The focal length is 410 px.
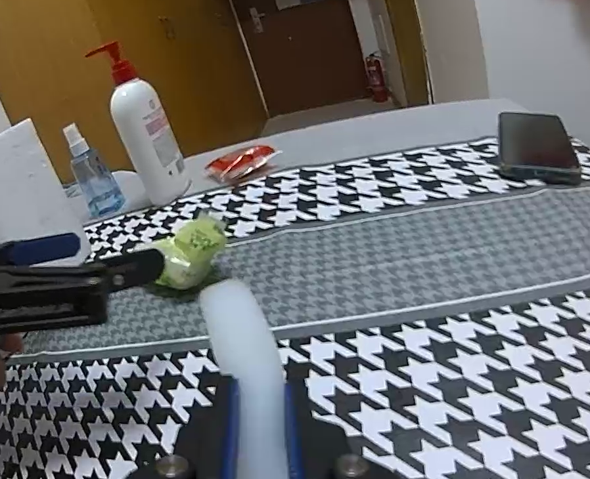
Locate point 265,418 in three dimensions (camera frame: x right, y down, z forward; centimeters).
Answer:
(-0.8, 5.3, 11.1)

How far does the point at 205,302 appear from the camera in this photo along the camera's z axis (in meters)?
0.15

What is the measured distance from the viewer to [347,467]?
0.239 feet

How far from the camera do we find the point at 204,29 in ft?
8.07

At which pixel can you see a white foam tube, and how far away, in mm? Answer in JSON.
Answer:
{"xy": [252, 363], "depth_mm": 124}

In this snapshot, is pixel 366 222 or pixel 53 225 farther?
pixel 53 225

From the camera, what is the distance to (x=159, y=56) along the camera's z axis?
1.73 metres

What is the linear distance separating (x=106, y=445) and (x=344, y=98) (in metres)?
3.94

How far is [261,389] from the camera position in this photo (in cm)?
11.7

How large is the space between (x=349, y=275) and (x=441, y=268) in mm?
58

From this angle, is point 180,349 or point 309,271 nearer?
point 180,349

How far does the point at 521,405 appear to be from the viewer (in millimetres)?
143

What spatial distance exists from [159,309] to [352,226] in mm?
153

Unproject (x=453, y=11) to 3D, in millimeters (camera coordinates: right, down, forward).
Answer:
(600, -864, 1249)

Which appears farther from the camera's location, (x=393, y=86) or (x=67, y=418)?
(x=393, y=86)

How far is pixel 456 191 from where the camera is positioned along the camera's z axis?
308 millimetres

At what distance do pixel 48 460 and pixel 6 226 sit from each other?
0.21m

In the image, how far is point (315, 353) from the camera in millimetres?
202
